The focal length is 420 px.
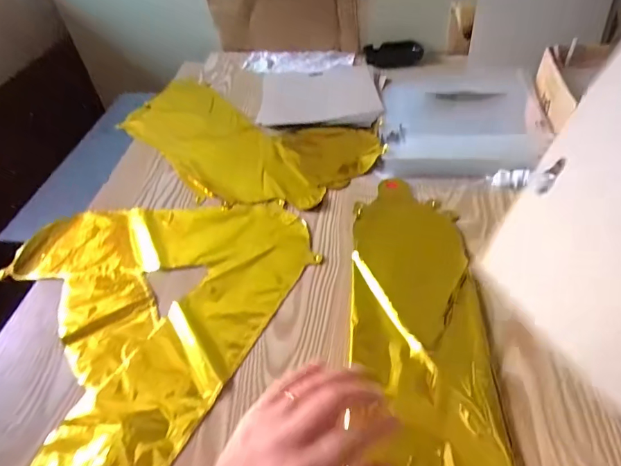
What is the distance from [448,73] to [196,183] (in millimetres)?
520

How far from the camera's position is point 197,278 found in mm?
478

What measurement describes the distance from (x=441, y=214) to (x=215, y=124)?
41.7cm

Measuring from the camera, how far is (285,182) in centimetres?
58.8

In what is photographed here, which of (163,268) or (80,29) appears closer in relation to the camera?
(163,268)

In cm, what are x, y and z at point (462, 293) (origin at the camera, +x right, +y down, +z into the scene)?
(15.7, 6.3, 43.2)

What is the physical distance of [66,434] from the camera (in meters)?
0.36

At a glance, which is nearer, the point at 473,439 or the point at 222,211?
the point at 473,439

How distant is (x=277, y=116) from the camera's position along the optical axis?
0.72 metres

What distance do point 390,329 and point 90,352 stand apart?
0.30m

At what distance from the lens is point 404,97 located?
0.74 m

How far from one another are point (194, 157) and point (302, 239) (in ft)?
0.84

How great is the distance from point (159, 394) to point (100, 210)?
303 millimetres

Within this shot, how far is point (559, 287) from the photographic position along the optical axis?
28.9 cm

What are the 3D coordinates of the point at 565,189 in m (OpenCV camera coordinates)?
(0.169, -0.029, 0.281)

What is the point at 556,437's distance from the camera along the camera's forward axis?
0.34 metres

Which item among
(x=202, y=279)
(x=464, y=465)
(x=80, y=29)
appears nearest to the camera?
(x=464, y=465)

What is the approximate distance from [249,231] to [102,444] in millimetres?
273

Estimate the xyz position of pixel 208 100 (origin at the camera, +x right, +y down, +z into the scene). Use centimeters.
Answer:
(-18.7, -24.4, 77.4)

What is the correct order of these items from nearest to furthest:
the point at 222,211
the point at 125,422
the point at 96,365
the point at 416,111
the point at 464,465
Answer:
1. the point at 464,465
2. the point at 125,422
3. the point at 96,365
4. the point at 222,211
5. the point at 416,111

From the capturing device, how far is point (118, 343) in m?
0.42

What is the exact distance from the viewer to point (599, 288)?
271 millimetres

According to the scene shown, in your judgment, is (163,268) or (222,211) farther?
(222,211)
